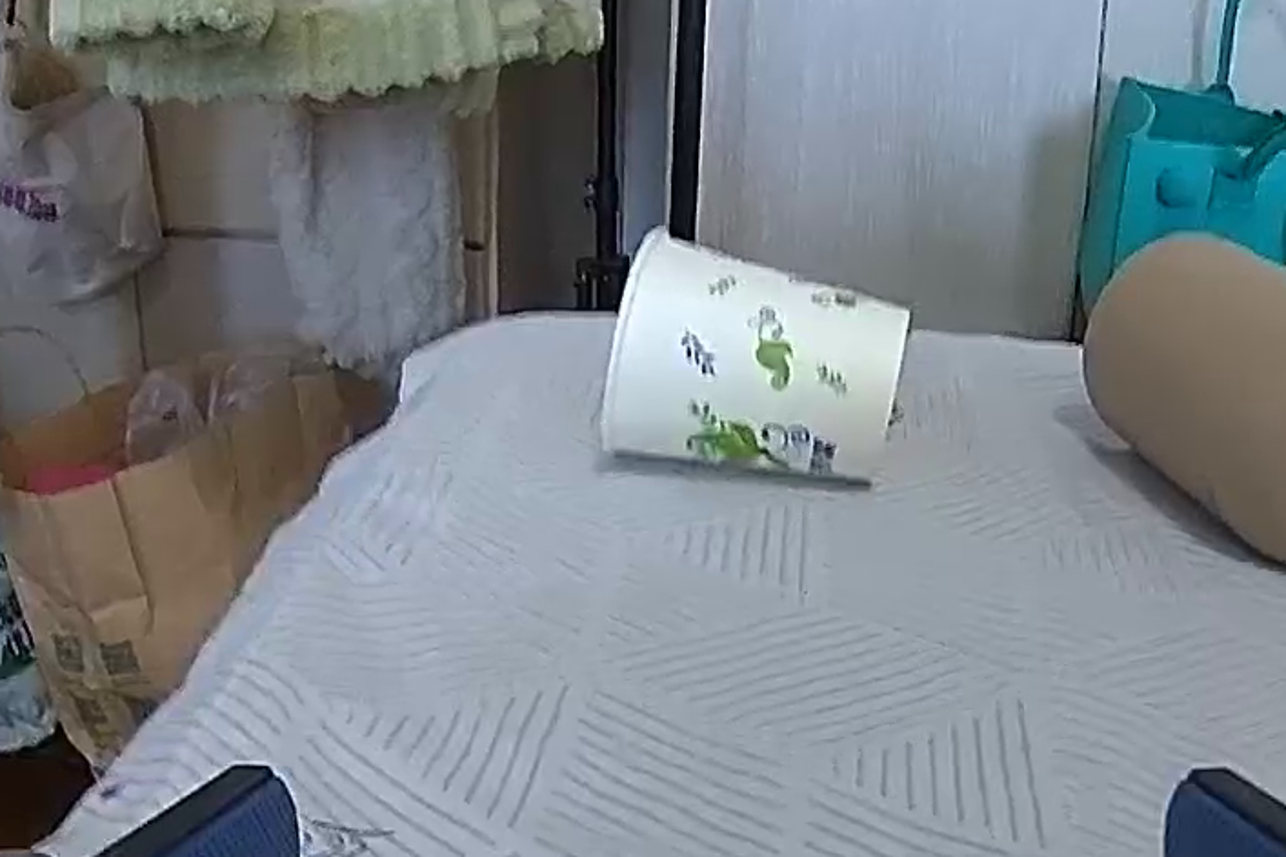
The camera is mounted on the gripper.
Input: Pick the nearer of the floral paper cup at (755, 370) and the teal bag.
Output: The floral paper cup.
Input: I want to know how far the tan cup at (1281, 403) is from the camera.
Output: Looks like 33.6 cm.
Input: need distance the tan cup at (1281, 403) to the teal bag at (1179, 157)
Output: It comes to 60.4 cm.
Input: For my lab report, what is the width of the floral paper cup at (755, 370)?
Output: 8.0 cm or so.
